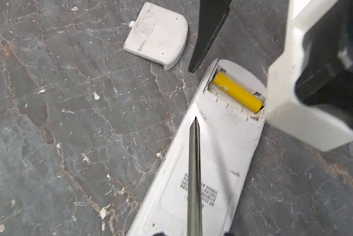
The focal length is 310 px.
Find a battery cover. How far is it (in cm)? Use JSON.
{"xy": [157, 34], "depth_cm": 24.8}
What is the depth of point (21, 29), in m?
0.220
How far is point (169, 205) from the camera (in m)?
0.185
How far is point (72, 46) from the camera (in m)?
0.227
